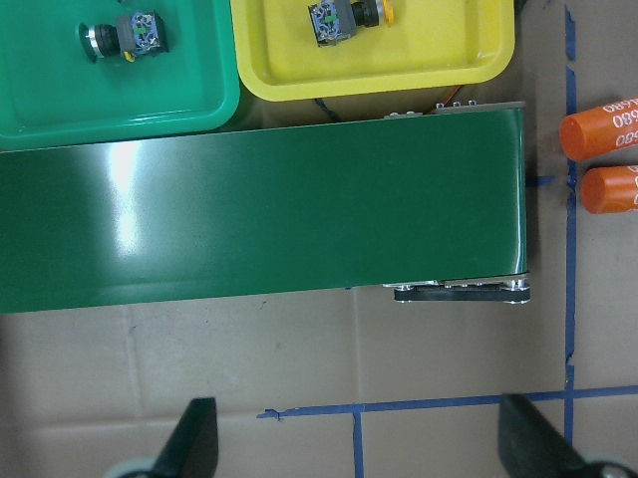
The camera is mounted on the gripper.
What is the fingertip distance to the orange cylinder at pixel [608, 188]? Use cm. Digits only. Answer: 41.2
